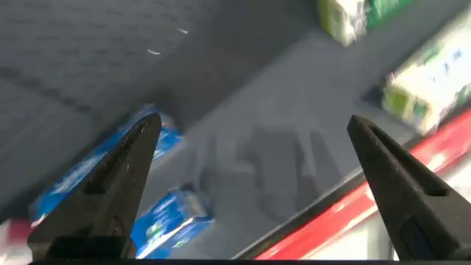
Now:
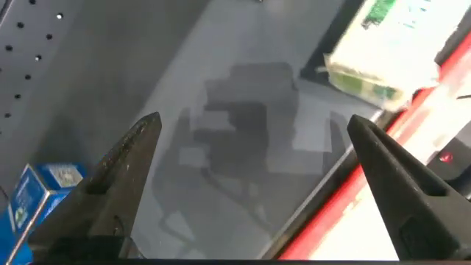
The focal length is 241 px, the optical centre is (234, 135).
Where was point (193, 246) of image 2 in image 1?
[246, 197]
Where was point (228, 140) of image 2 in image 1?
[295, 130]
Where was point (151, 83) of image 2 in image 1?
[247, 80]
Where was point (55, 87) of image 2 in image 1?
[171, 65]
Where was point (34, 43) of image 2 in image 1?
[172, 33]
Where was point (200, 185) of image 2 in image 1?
[264, 155]
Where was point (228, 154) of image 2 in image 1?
[293, 139]
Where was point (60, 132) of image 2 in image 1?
[163, 96]
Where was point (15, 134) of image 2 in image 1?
[126, 89]
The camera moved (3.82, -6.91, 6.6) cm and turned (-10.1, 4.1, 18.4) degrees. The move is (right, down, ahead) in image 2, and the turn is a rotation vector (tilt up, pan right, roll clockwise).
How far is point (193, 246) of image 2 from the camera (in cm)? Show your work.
Match in image 1: (246, 197)
Lens distortion: small
Corrected for the turn = (246, 197) rotated by (10.1, -4.1, -18.4) degrees = (241, 150)
Shift in y = 150 - 246 = -96 px
Pixels from centre = 150 - 135 = 15 px
Depth = (focal length × move down - pixels from centre × move ahead) / shift = (241 × (-6.91) - 15 × 6.6) / (-96) = (-1665.31 - 99) / (-96) = -1764.31 / (-96) = 18.4 cm
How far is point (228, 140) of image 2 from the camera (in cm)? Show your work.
Match in image 1: (295, 130)
Lens distortion: small
Corrected for the turn = (295, 130) rotated by (10.1, -4.1, -18.4) degrees = (267, 71)
Shift in y = 71 - 140 = -69 px
Pixels from centre = 71 - 135 = -64 px
Depth = (focal length × move down - pixels from centre × move ahead) / shift = (241 × (-6.91) - (-64) × 6.6) / (-69) = (-1665.31 - (-422.4)) / (-69) = -1242.91 / (-69) = 18.0 cm
